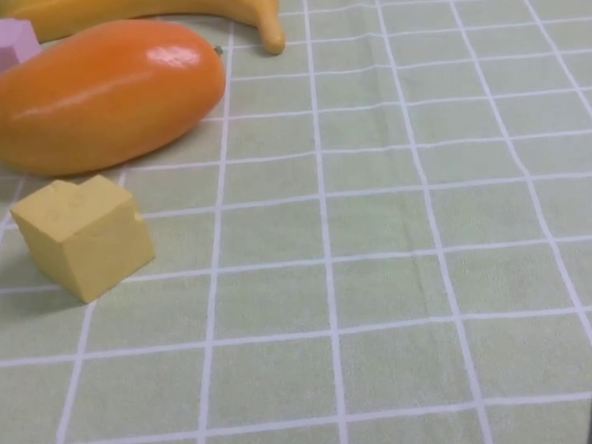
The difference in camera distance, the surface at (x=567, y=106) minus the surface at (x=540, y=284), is 95 mm.
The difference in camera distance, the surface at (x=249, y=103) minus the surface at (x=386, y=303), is 126 mm.
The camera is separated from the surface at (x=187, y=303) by 306 mm.
